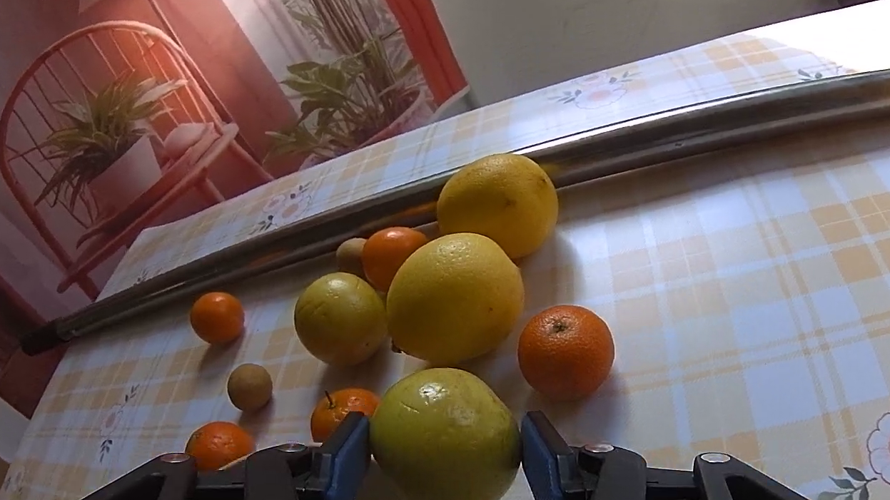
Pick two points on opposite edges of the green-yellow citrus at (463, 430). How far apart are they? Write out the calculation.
Actual span ≈ 3.4 cm
Endpoints: (393, 479), (504, 403)
Span in pixels = √((504 − 393)² + (479 − 403)²) = 135 px
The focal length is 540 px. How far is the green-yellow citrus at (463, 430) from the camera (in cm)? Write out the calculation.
Depth = focal length × actual span / span in pixels = 540 × 3.4 / 135 = 13.6 cm
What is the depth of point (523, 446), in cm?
13.4
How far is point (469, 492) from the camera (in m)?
0.13
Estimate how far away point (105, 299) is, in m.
0.45
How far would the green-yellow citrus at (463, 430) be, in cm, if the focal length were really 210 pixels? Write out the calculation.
Depth = focal length × actual span / span in pixels = 210 × 3.4 / 135 = 5.3 cm
